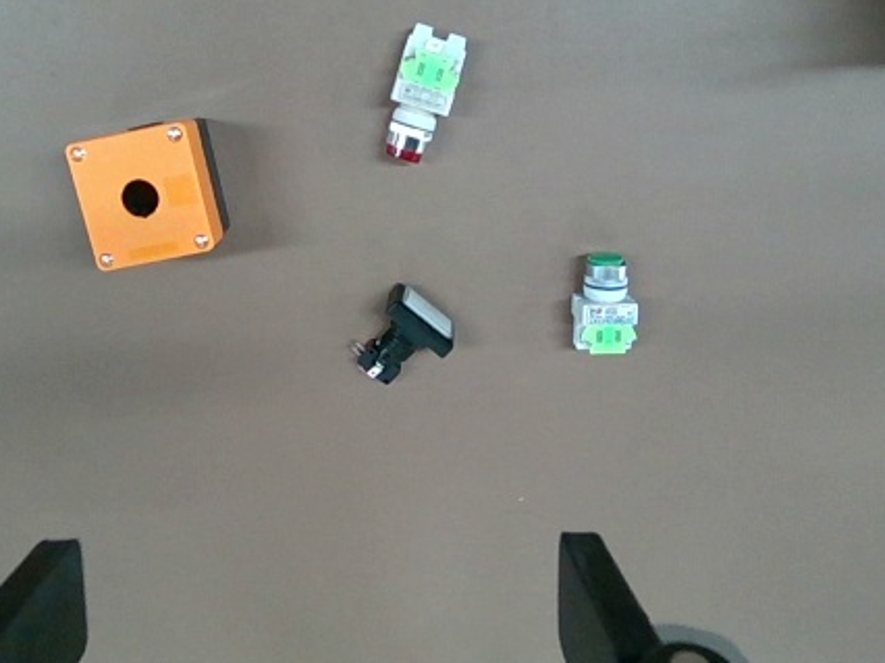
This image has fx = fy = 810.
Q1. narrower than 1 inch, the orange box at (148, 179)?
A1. Nope.

